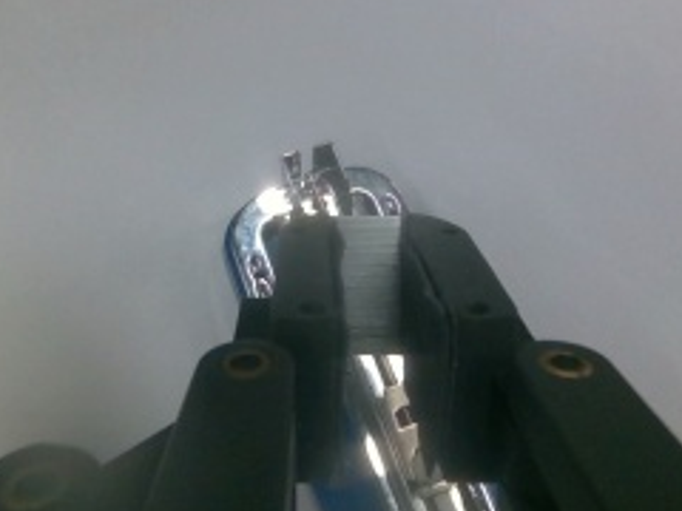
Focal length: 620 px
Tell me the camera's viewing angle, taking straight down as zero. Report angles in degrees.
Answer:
~22°
